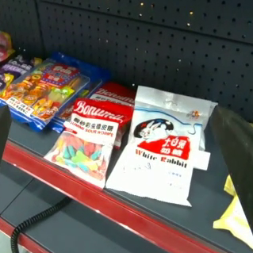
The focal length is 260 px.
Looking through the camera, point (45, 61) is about 653 mm away.
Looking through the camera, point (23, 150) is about 481 mm away.
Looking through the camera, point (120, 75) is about 655 mm away.
